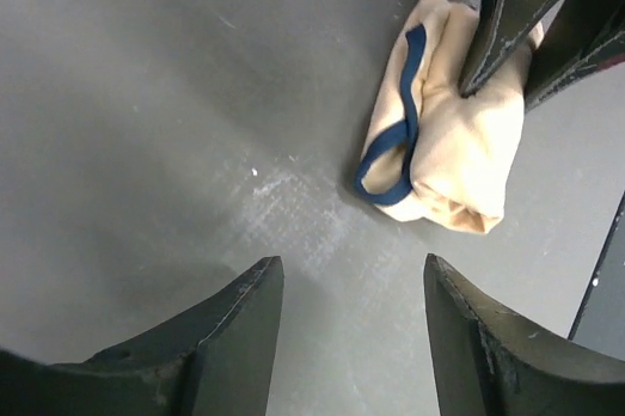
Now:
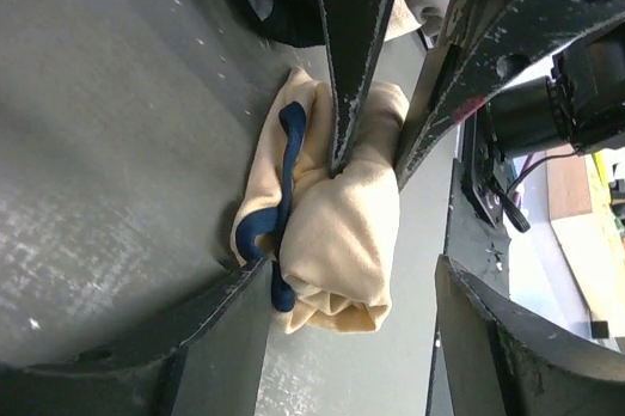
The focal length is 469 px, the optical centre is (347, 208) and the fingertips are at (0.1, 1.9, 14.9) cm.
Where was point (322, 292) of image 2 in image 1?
[441, 197]
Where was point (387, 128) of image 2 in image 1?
[522, 57]
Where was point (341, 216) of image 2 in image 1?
[465, 134]
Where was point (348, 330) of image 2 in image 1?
[460, 228]
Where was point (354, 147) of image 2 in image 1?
[491, 75]
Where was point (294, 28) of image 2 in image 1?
out of view
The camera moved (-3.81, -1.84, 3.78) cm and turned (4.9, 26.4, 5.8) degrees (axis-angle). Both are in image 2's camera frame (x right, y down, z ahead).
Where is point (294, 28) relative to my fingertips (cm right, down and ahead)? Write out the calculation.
Match in image 1: out of view, so can't triangulate
Depth ≈ 18.7 cm
Right of the camera = (x - centre x) · depth / focal length = (294 - 347) · 18.7 / 469 = -2.1 cm
Down from the camera = (y - centre y) · depth / focal length = (28 - 208) · 18.7 / 469 = -7.2 cm
From the fingertips = (right, down, depth) - fingertips = (-2.1, -7.2, 18.7) - (0.1, 1.9, 14.9) = (-2.2, -9.1, 3.8) cm
If I closed now, would that point be between the fingertips? no
